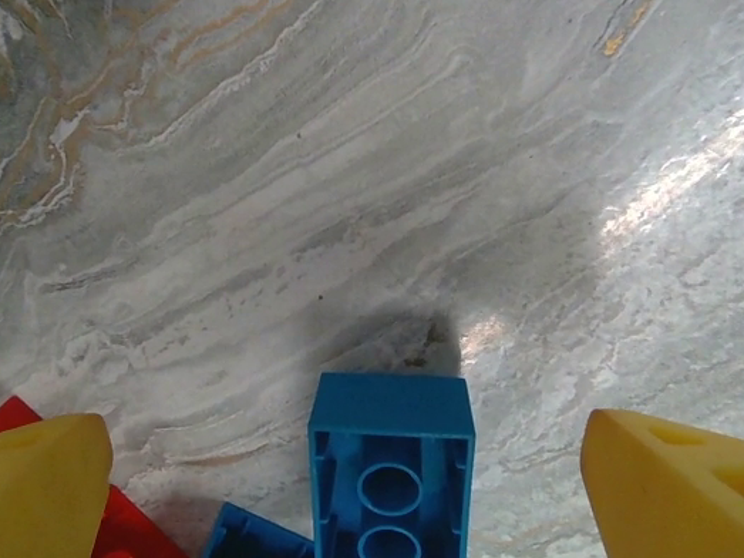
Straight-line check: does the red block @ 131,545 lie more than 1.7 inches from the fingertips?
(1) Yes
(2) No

(1)

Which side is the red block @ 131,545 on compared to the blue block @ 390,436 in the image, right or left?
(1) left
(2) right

(1)

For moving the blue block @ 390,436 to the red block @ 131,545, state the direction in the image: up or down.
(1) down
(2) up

(1)

